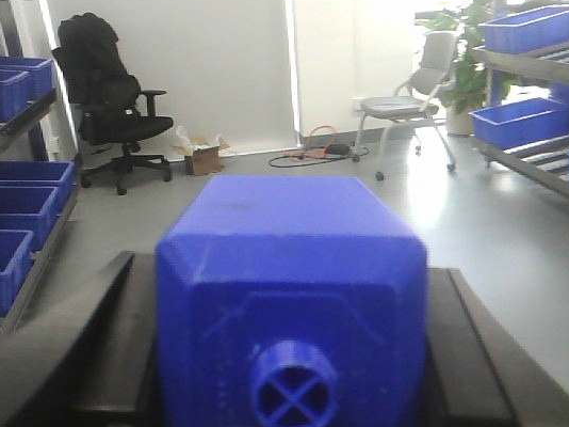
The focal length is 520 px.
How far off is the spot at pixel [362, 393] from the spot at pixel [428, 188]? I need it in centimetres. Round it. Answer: 311 cm.
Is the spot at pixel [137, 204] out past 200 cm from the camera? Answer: Yes.
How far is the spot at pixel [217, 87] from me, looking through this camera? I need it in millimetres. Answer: 3794 mm.
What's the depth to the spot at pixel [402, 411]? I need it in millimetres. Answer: 79 mm.
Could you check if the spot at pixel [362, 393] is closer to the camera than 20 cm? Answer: Yes.
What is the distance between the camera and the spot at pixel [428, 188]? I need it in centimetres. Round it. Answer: 307 cm.
